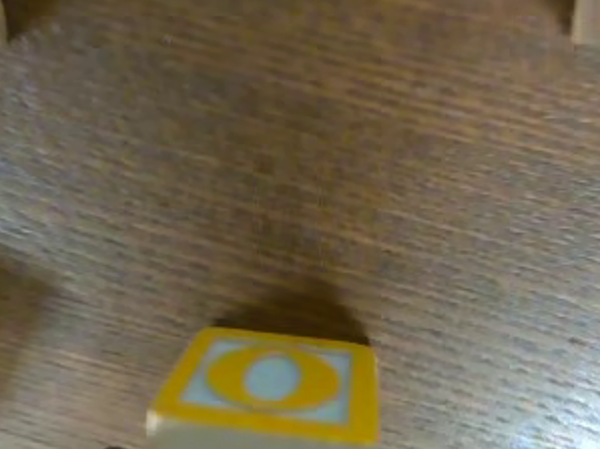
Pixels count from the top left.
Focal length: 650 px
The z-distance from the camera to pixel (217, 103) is 10.3 cm.
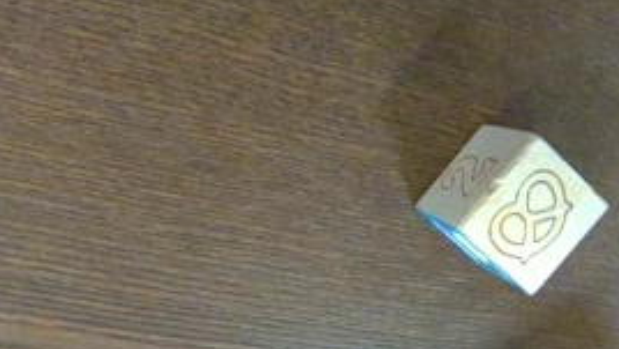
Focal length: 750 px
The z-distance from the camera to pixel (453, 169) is 21.3 cm.
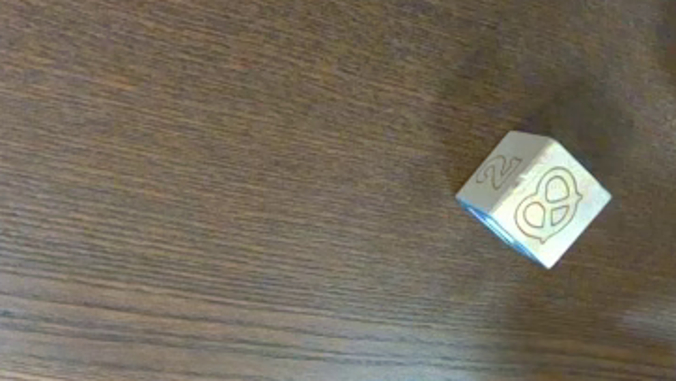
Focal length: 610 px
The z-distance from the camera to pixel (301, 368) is 21.9 cm.
